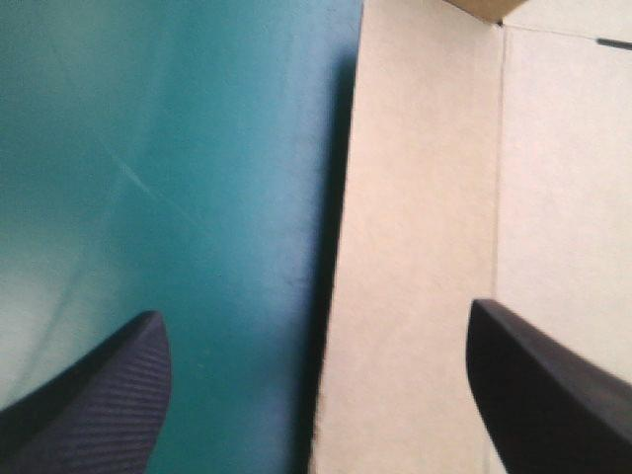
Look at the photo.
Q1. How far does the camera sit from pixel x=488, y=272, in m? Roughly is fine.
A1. 0.24 m.

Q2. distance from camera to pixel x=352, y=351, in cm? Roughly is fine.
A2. 22 cm.

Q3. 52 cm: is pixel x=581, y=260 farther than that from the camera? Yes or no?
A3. No.

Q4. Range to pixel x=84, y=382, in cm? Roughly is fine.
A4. 8 cm.

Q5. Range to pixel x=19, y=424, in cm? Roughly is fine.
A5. 7 cm.

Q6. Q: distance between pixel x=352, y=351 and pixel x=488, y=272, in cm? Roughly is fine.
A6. 8 cm.

